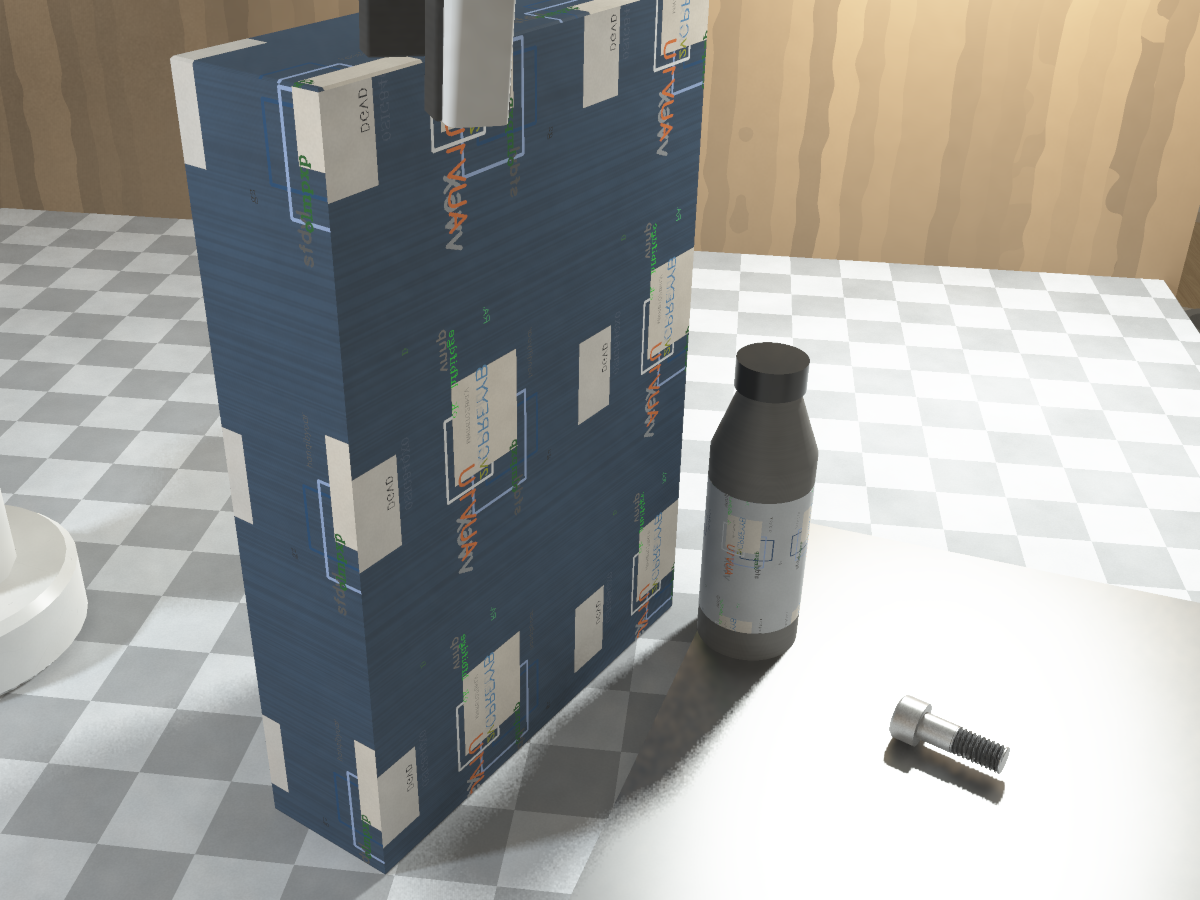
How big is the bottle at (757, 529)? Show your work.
Actual size ≈ 14.3 cm
Edge pixels: (746, 659), (773, 342)
Size in the image = √((773 − 746)² + (659 − 342)²) = 318 px
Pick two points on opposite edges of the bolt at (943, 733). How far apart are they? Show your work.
Actual size ≈ 4.7 cm
Edge pixels: (893, 712), (1006, 760)
Size in the image = √((1006 − 893)² + (760 − 712)²) = 123 px
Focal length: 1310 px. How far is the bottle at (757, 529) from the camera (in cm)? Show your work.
Distance from the camera = focal length × actual size / size in the image = 1310 × 14.3 / 318 = 58.9 cm
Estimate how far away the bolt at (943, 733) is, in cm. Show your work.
Distance from the camera = focal length × actual size / size in the image = 1310 × 4.7 / 123 = 50.1 cm
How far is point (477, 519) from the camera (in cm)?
45.4
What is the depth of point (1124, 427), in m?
0.781
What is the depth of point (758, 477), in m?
0.535
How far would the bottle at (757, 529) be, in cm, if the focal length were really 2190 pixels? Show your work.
Distance from the camera = focal length × actual size / size in the image = 2190 × 14.3 / 318 = 98.5 cm
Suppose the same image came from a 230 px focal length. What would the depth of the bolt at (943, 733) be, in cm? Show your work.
Distance from the camera = focal length × actual size / size in the image = 230 × 4.7 / 123 = 8.8 cm
